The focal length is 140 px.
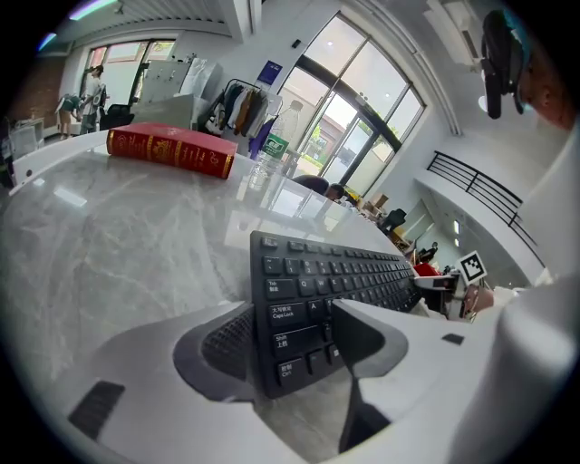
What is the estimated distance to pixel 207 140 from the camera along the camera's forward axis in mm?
243

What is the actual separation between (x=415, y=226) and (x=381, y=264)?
22.699ft

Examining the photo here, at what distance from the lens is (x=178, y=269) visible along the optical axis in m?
0.09

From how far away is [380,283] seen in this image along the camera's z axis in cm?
14.0

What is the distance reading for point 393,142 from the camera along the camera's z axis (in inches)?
115.11

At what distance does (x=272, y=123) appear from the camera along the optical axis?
204.2 cm

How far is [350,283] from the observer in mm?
122

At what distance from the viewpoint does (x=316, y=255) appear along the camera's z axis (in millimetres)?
125

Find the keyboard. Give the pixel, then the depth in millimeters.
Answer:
[335, 272], 121 millimeters

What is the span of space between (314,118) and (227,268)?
357.3cm

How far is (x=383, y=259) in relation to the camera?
229 mm

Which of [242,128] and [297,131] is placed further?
[297,131]

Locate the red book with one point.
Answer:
[172, 149]

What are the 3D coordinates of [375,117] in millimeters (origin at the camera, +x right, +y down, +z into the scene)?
(2089, -2868, 2499)

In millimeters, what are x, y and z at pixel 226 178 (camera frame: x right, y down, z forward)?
(-130, -106, 245)

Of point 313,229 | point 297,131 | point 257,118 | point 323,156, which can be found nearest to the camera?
point 313,229

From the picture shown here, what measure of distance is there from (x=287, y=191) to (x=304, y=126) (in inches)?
127.09

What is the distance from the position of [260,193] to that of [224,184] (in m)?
0.07

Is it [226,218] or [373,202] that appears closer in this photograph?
[226,218]
